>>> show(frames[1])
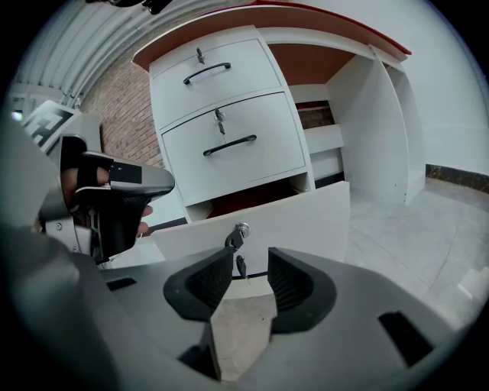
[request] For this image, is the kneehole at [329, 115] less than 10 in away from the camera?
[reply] no
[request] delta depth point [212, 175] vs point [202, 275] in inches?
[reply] 7.3
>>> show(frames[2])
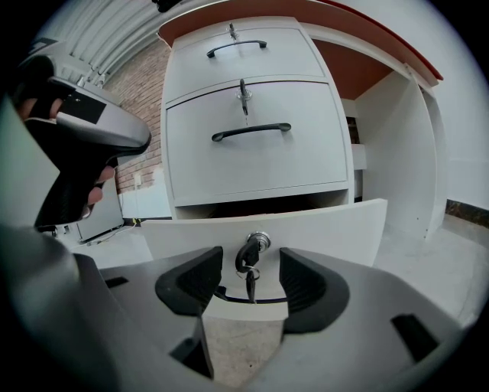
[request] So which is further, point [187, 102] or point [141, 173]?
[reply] point [141, 173]
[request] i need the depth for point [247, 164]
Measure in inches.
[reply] 6.6
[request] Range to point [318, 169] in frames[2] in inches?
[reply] 6.2
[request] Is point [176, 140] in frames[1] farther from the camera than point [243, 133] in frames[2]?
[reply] yes
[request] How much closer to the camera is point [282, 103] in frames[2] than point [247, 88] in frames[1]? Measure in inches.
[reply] 2.1
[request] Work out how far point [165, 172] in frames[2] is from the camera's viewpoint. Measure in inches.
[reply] 7.1
